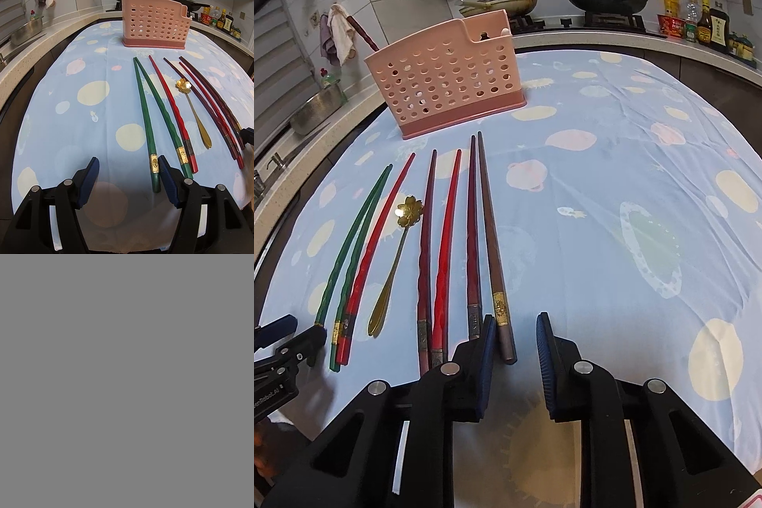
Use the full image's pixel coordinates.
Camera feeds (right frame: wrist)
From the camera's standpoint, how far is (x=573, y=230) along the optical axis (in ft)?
0.503

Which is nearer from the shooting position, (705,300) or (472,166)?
(705,300)

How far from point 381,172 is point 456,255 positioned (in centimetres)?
19.1

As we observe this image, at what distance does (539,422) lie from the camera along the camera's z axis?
3.77 inches

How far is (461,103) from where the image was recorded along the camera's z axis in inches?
10.64

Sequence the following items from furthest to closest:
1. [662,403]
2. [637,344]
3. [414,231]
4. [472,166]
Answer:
[472,166]
[414,231]
[637,344]
[662,403]

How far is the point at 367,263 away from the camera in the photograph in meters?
0.181

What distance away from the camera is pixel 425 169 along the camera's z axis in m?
0.238

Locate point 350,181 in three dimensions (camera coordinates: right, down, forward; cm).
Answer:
(-22.5, -10.5, 28.3)

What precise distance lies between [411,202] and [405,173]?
0.251ft

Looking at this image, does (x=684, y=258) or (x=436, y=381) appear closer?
(x=436, y=381)

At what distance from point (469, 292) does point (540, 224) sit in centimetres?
6.5

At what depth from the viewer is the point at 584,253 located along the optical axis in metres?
0.142

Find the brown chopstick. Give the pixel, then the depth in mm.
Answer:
(491, 242), 162 mm

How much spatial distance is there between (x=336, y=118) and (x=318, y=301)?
529 mm

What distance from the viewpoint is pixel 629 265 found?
0.429 ft

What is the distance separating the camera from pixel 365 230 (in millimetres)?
208

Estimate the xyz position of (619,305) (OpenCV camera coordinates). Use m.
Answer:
(0.060, 0.028, 0.120)

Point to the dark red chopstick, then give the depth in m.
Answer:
[473,234], 0.169 m
